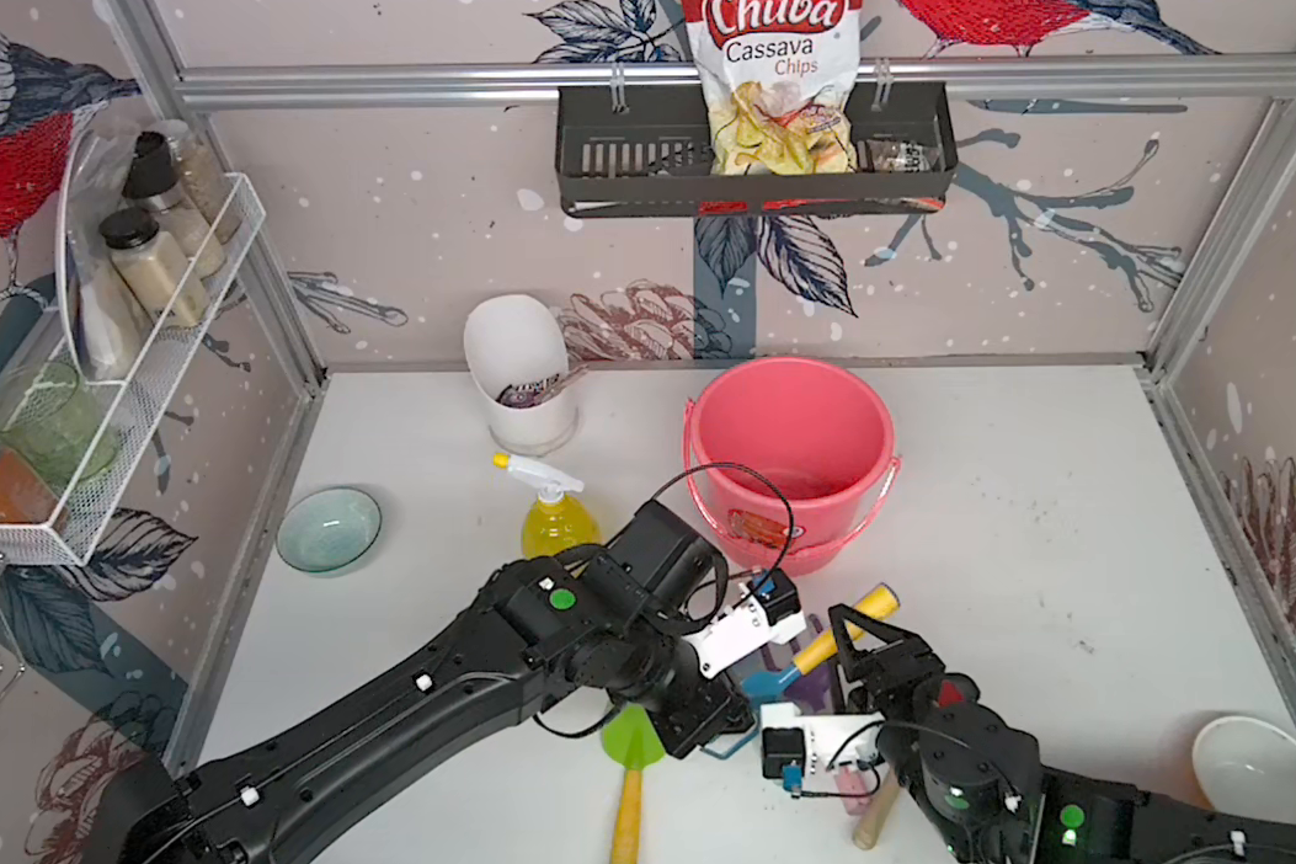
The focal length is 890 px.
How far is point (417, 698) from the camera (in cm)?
48.0
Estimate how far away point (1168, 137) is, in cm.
105.5
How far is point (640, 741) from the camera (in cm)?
89.9
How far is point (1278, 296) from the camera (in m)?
1.052
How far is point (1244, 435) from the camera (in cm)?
112.0
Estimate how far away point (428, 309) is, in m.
1.213
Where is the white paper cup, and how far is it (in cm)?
(512, 340), 108.1 cm
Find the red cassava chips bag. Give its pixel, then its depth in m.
(777, 46), 0.835 m
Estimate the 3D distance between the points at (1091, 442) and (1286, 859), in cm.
71.8
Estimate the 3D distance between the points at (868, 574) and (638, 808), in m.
0.362
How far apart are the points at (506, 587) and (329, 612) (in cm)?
53.6
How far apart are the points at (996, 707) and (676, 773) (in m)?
0.328
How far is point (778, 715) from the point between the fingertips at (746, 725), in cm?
7.2
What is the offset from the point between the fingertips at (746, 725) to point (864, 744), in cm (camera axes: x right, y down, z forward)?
8.7, -0.3, -5.3
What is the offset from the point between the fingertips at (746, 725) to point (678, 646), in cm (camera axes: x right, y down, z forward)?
-5.5, -8.5, -8.6
